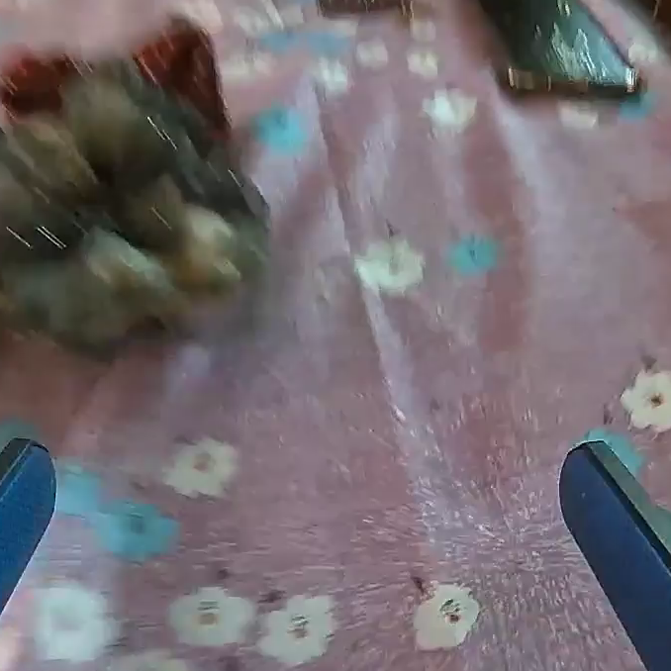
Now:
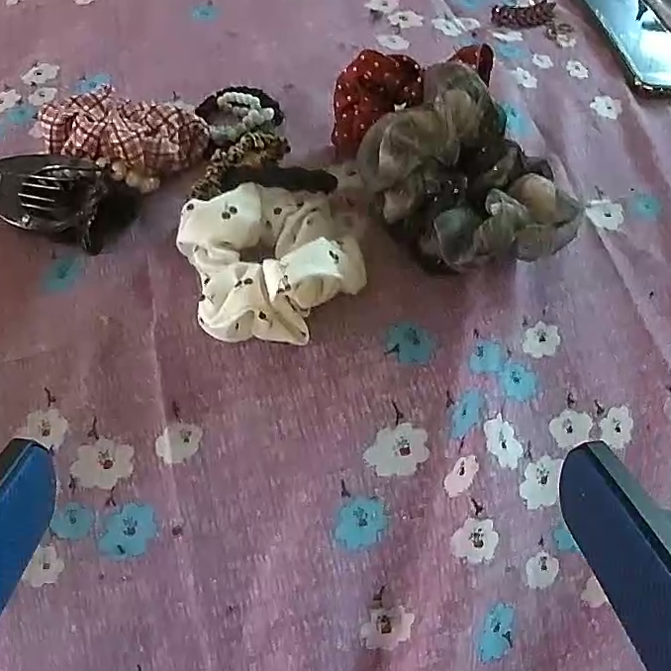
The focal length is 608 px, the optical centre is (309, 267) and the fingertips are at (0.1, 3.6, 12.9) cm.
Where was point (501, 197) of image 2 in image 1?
[102, 240]
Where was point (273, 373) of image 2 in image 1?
out of view
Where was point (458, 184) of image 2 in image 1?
[88, 221]
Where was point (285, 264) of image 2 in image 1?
out of view
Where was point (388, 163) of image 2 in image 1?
out of view
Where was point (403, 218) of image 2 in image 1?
out of view
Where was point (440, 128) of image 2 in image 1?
[61, 144]
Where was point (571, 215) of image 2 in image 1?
[246, 269]
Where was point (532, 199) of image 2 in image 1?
[180, 243]
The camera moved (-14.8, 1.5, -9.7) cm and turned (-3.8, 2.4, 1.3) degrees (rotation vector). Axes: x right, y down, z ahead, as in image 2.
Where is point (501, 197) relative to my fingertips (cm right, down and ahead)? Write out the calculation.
Same point in image 1: (102, 240)
Lens distortion: small
Without the rotation = (102, 240) rotated by (3.8, -2.4, -1.3) degrees = (71, 204)
Disparity in x = 71 - 501 = -430 px
Pixels from centre = 71 - 309 = -238 px
Depth = (focal length × move right - pixels from centre × move ahead) / disparity = (608 × (-14.8) - (-238) × (-9.7)) / (-430) = (-8998.4 - 2308.6) / (-430) = -11307 / (-430) = 26.3 cm
Right of the camera ≈ 8.6 cm
Down from the camera ≈ -3.1 cm
From the fingertips = (right, down, depth) - fingertips = (8.6, -3.1, 26.3) - (0.1, 3.6, 12.9) = (8.5, -6.7, 13.4) cm
Between the fingers? no
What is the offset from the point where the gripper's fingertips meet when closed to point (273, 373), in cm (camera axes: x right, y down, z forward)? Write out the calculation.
Same point in image 1: out of view, so can't triangulate
Depth ≈ 26.3 cm
Right of the camera = (x - centre x) × depth / focal length = (273 - 309) × 26.3 / 608 = -1.6 cm
Down from the camera = (y - centre y) × depth / focal length = (373 - 267) × 26.3 / 608 = 4.6 cm
From the fingertips = (right, down, depth) - fingertips = (-1.6, 4.6, 26.3) - (0.1, 3.6, 12.9) = (-1.7, 1.0, 13.4) cm
Between the fingers? no
